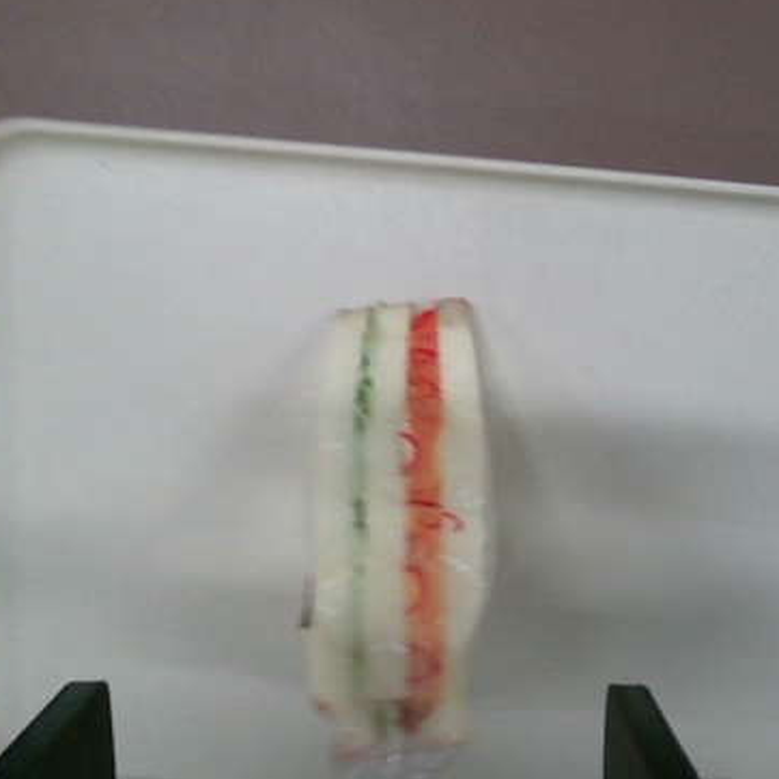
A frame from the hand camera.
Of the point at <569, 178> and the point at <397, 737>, the point at <397, 737> is higher.
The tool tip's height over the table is 14.9 cm.
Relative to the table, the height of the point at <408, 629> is 8.6 cm.
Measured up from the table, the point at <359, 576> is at 7.9 cm.
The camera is 29.9 cm above the table.
